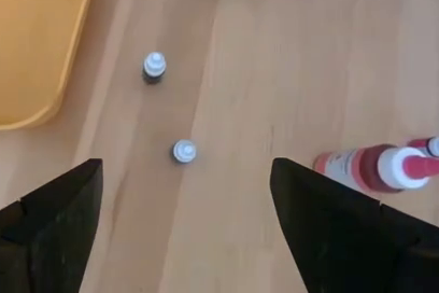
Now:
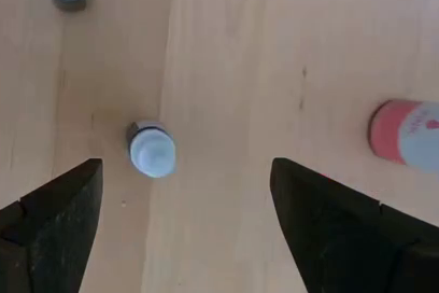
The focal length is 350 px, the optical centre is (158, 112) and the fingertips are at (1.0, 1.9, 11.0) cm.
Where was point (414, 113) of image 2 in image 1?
[333, 153]
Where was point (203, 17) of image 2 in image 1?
[218, 94]
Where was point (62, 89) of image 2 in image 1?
[140, 122]
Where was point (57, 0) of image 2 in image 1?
[147, 77]
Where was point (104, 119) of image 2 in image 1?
[159, 140]
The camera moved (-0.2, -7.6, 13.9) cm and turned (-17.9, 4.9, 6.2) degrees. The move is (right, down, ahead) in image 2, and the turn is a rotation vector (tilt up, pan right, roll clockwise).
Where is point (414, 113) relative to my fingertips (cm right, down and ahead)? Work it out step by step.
Same point in image 1: (333, 153)
Lens distortion: small
Corrected for the turn = (333, 153) rotated by (17.9, -4.9, -6.2) degrees = (297, 26)
Parallax in x = 297 - 414 = -117 px
Pixels from centre = 297 - 158 = 139 px
Depth = (focal length * move right - pixels from centre * move ahead) / parallax = (350 * (-0.2) - 139 * 13.9) / (-117) = (-70 - 1932.1) / (-117) = -2002.1 / (-117) = 17.1 cm
Right of the camera ≈ 12.7 cm
Down from the camera ≈ 0.0 cm
From the fingertips = (right, down, depth) - fingertips = (12.7, 0.0, 17.1) - (1.0, 1.9, 11.0) = (11.7, -1.9, 6.1) cm
Between the fingers? no
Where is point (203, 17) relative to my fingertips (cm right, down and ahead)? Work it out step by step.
Same point in image 1: (218, 94)
Lens distortion: small
Corrected for the turn = (218, 94) rotated by (17.9, -4.9, -6.2) degrees = (182, -26)
Parallax in y = -26 - 17 = -43 px
Pixels from centre = -26 - 112 = -138 px
Depth = (focal length * move down - pixels from centre * move ahead) / parallax = (350 * (-7.6) - (-138) * 13.9) / (-43) = (-2660 - (-1918.2)) / (-43) = -741.8 / (-43) = 17.3 cm
Right of the camera = (x - centre x) * depth / focal length = (203 - 158) * 17.3 / 350 = 2.2 cm
Down from the camera = (y - centre y) * depth / focal length = (17 - 112) * 17.3 / 350 = -4.7 cm
From the fingertips = (right, down, depth) - fingertips = (2.2, -4.7, 17.3) - (1.0, 1.9, 11.0) = (1.2, -6.6, 6.3) cm
Between the fingers? no
